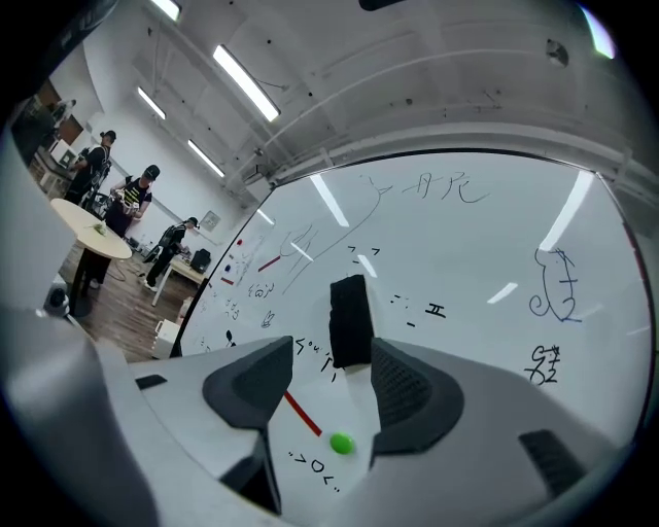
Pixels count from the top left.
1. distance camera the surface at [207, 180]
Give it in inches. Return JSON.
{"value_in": 141.9}
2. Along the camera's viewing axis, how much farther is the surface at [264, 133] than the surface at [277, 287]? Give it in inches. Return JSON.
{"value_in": 74.1}
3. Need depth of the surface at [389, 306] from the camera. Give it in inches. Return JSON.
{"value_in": 7.5}
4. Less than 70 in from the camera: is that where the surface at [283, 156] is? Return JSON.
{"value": false}
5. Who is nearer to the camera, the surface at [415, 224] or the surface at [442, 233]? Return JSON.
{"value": "surface at [442, 233]"}
